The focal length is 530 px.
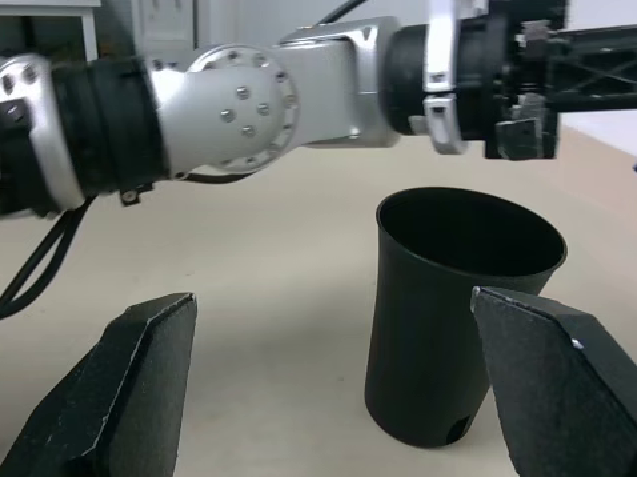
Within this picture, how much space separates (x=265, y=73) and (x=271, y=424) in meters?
0.172

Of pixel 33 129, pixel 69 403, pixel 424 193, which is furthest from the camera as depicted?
pixel 424 193

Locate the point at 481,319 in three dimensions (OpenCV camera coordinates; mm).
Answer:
(32, 16, 106)

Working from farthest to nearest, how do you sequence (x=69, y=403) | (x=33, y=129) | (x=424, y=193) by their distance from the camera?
(x=424, y=193)
(x=33, y=129)
(x=69, y=403)

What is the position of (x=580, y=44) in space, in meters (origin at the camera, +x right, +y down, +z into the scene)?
(0.098, -0.073, 0.207)

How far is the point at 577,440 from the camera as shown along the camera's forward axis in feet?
0.237

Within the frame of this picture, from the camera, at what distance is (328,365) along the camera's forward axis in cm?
31.2

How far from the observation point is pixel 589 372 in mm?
71

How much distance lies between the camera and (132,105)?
0.676 ft

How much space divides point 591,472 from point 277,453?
20.7cm

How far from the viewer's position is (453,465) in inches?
10.36

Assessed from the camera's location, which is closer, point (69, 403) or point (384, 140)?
point (69, 403)

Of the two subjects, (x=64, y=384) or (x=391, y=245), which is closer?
(x=64, y=384)

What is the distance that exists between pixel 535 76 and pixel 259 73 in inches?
4.38

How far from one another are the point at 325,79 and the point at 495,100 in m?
0.072

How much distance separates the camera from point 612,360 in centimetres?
7.2

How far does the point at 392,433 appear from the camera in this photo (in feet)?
0.890

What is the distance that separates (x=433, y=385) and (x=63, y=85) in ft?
0.678

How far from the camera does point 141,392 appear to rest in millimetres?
69

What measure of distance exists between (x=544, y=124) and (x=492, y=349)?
15.2cm

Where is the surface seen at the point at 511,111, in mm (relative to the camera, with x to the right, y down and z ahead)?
(79, -52, 224)

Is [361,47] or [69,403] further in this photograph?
[361,47]

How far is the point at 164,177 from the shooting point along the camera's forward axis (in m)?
0.229
